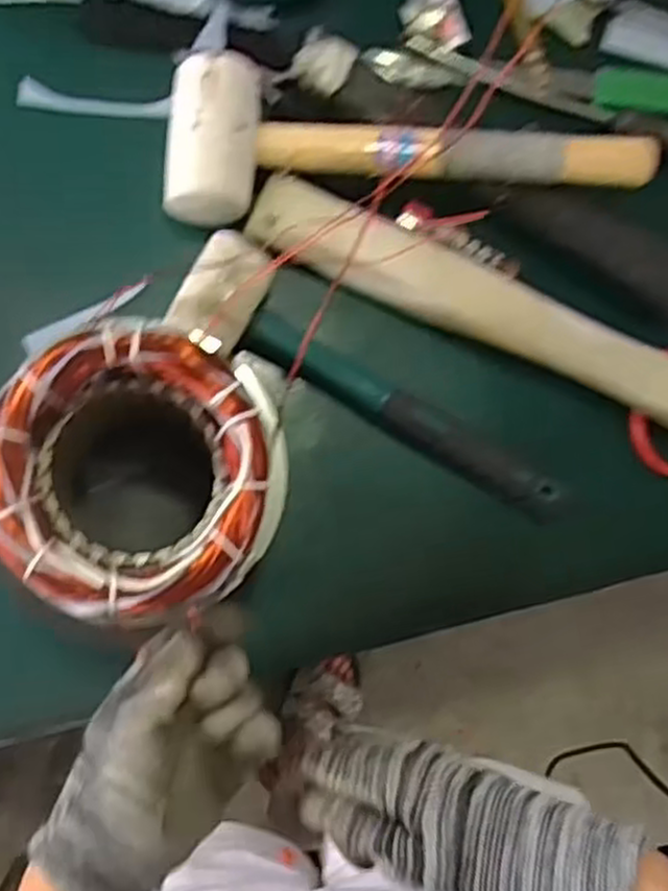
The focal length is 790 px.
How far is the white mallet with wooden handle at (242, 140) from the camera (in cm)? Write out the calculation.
Opposite edges: (163, 144), (659, 144)
Actual size ≈ 31.1 cm
Size in pixels = 659 − 163 = 496 px
Depth = focal length × actual size / size in pixels = 790 × 31.1 / 496 = 49.5 cm
